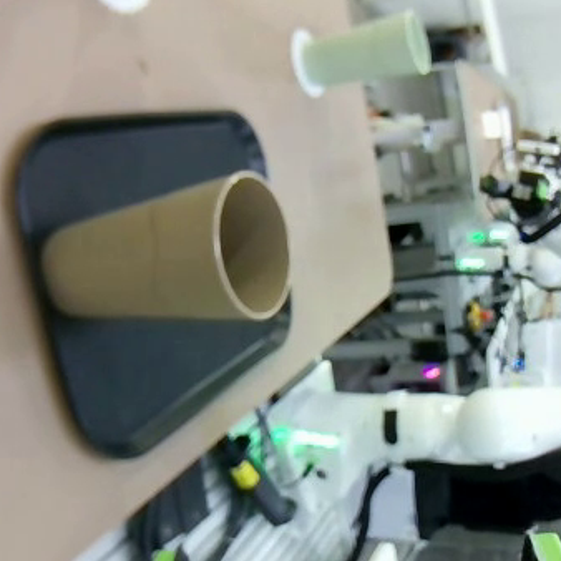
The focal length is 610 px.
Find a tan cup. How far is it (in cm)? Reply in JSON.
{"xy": [198, 251], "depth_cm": 31.6}
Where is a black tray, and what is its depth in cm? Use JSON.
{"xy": [135, 375], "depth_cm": 47.5}
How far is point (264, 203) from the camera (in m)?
0.370
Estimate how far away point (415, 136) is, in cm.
209.8
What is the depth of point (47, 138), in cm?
38.8
